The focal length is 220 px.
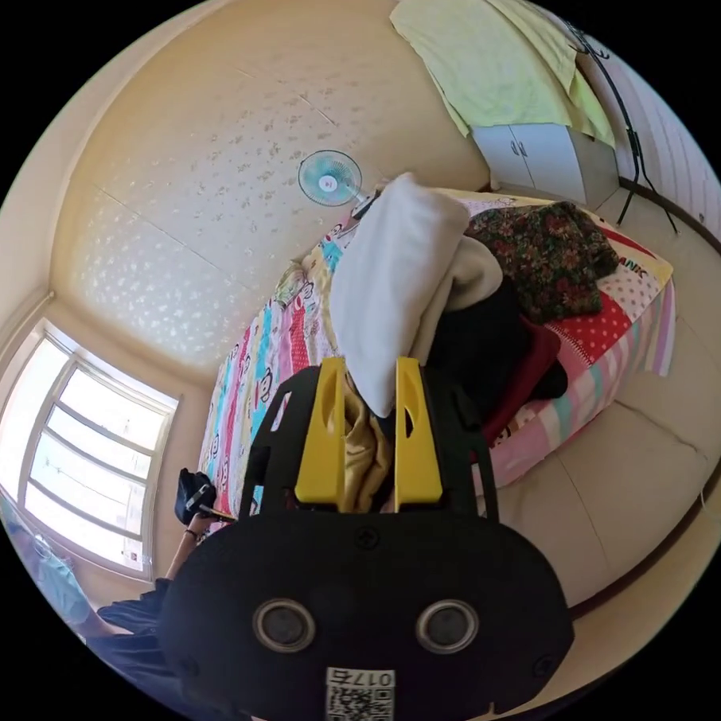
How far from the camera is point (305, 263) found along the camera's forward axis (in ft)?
4.693

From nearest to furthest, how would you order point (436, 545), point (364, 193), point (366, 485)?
point (436, 545), point (366, 485), point (364, 193)

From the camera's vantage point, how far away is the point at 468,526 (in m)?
0.043

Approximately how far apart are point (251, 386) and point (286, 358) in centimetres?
34.7

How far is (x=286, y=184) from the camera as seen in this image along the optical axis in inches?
44.86

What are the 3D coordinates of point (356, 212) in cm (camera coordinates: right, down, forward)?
(-2.5, -93.0, 122.6)

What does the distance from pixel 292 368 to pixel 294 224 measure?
1082 mm

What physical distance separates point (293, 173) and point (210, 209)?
1.958ft

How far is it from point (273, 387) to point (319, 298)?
47.1cm

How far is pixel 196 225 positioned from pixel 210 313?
0.728 meters

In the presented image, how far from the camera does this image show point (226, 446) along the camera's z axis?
108.5 centimetres

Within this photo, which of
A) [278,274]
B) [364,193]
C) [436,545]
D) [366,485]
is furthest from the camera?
[278,274]

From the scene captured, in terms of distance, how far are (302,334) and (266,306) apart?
33.96 inches

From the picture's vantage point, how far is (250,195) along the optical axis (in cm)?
112.0

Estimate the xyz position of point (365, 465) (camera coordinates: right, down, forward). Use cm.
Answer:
(0.8, 16.8, 33.6)

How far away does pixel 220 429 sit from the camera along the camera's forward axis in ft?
4.137

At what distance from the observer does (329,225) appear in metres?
1.407

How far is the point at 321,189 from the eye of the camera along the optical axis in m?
1.141

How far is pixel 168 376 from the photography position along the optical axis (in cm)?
176.3

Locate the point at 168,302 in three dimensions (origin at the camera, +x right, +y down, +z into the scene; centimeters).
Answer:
(-158.9, -48.3, 140.7)

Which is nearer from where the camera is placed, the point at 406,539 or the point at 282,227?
the point at 406,539

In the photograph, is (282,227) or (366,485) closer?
(366,485)

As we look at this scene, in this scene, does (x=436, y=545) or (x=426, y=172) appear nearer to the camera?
(x=436, y=545)
